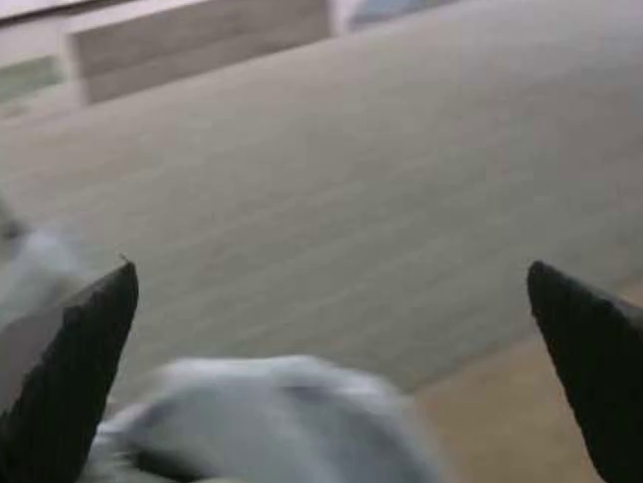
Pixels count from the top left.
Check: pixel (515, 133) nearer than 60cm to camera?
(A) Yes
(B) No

B

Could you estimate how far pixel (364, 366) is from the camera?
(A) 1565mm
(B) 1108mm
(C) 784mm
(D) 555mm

C

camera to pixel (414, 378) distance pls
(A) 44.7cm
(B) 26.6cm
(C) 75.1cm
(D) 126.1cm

C

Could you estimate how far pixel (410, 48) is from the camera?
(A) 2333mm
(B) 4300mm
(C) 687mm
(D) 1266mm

A

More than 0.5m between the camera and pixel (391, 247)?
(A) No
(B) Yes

B

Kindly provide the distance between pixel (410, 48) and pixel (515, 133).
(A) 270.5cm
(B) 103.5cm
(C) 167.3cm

B

